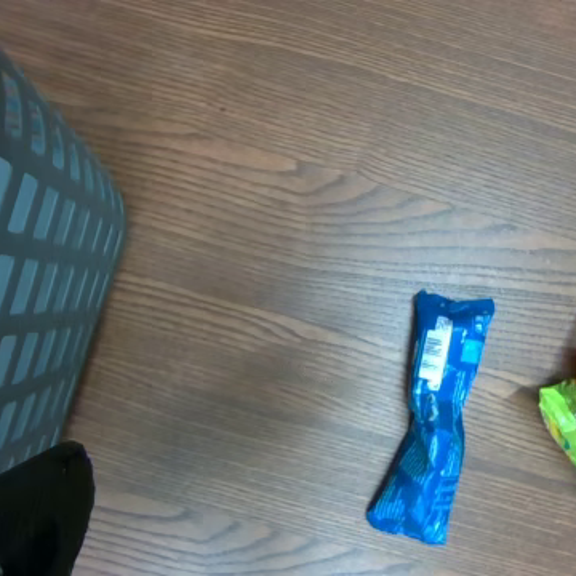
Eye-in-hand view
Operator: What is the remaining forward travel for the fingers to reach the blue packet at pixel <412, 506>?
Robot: Looks like 20.3 centimeters.
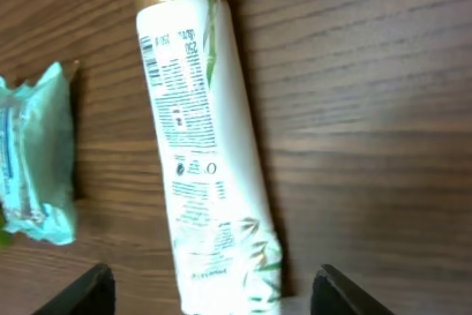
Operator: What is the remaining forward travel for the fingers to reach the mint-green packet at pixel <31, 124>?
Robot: Looks like 15.0 centimeters.
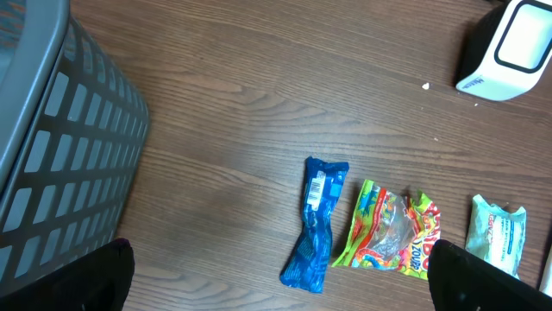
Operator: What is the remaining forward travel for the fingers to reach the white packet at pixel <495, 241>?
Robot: Looks like 23.1 centimeters.
